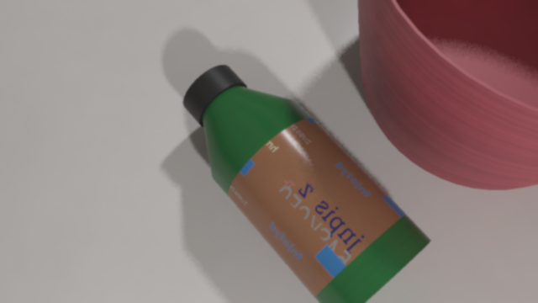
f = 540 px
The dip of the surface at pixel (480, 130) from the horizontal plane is 83 deg.
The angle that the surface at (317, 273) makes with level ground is 56 deg.
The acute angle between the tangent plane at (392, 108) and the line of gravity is 10 deg.
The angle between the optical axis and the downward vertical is 22 deg.
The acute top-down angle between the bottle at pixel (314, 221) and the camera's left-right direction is 50 deg.
